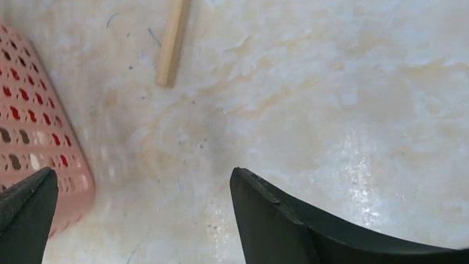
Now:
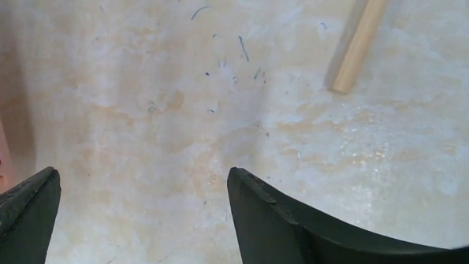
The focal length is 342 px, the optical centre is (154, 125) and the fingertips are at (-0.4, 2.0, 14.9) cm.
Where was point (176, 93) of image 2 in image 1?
[110, 92]
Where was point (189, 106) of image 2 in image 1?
[124, 99]
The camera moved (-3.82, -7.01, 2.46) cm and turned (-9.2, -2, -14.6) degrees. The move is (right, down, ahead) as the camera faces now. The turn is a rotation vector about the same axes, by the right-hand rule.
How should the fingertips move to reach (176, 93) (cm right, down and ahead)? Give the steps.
Match in image 1: (110, 92)
Lens distortion: small
Without the rotation = (110, 92) rotated by (9.2, 2, 14.6) degrees = (138, 27)
Disparity in y = 27 - 93 = -66 px
Pixels from centre = 27 - 125 = -98 px
Depth = (focal length · move down - pixels from centre · move ahead) / disparity = (342 · (-7.01) - (-98) · 2.46) / (-66) = (-2397.42 - (-241.08)) / (-66) = -2156.34 / (-66) = 32.7 cm
Right of the camera = (x - centre x) · depth / focal length = (176 - 154) · 32.7 / 342 = 2.1 cm
Down from the camera = (y - centre y) · depth / focal length = (93 - 125) · 32.7 / 342 = -3.1 cm
Offset = (right, down, depth) - fingertips = (2.1, -3.1, 32.7) - (-0.4, 2.0, 14.9) = (2.5, -5.1, 17.8) cm
Between the fingers? no
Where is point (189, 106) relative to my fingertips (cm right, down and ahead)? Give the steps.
Match in image 1: (124, 99)
Lens distortion: small
Without the rotation = (124, 99) rotated by (9.2, 2, 14.6) degrees = (150, 38)
Disparity in y = 38 - 106 = -68 px
Pixels from centre = 38 - 125 = -87 px
Depth = (focal length · move down - pixels from centre · move ahead) / disparity = (342 · (-7.01) - (-87) · 2.46) / (-68) = (-2397.42 - (-214.02)) / (-68) = -2183.4 / (-68) = 32.1 cm
Right of the camera = (x - centre x) · depth / focal length = (189 - 154) · 32.1 / 342 = 3.3 cm
Down from the camera = (y - centre y) · depth / focal length = (106 - 125) · 32.1 / 342 = -1.8 cm
Offset = (right, down, depth) - fingertips = (3.3, -1.8, 32.1) - (-0.4, 2.0, 14.9) = (3.7, -3.8, 17.2) cm
Between the fingers? no
